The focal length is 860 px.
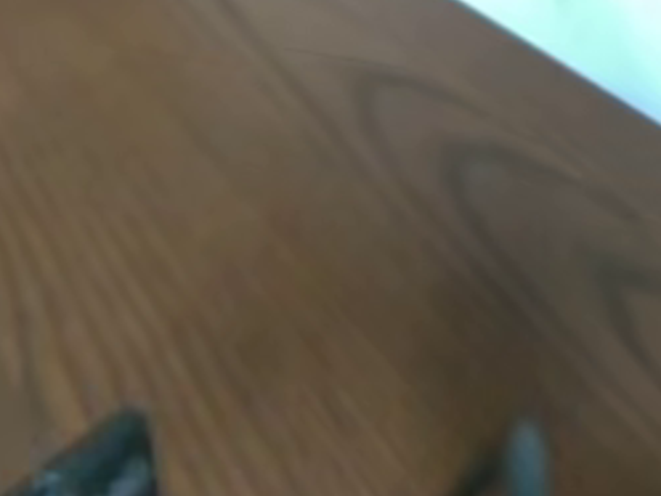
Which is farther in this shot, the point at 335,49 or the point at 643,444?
the point at 335,49

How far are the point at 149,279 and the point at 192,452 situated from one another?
0.101 meters

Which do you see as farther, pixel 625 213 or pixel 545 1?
pixel 545 1

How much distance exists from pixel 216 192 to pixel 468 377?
0.584 feet

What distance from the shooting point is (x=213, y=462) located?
0.373m

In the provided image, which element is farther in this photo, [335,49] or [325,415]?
[335,49]

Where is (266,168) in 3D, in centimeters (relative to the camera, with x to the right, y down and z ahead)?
(-3.5, -4.5, 48.7)

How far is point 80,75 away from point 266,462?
306 millimetres

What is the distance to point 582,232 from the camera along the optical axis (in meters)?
0.431

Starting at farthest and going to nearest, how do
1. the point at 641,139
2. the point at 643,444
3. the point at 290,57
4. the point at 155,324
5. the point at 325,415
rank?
the point at 290,57
the point at 641,139
the point at 155,324
the point at 325,415
the point at 643,444

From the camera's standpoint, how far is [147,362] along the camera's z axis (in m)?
0.411

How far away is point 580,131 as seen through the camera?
1.574 ft

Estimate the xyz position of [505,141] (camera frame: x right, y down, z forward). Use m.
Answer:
(0.100, -0.060, 0.481)

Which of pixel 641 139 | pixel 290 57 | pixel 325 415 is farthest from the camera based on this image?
pixel 290 57

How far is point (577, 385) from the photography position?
37.6cm

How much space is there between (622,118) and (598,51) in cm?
4.2

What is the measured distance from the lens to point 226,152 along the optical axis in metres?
0.498

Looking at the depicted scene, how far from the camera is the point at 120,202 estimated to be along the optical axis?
1.578 feet

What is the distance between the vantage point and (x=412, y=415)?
1.236 feet

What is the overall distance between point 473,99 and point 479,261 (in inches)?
4.90

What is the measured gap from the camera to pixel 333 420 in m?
0.379

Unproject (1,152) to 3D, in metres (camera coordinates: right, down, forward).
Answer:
(-0.191, -0.057, 0.518)

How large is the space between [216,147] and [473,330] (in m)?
0.192
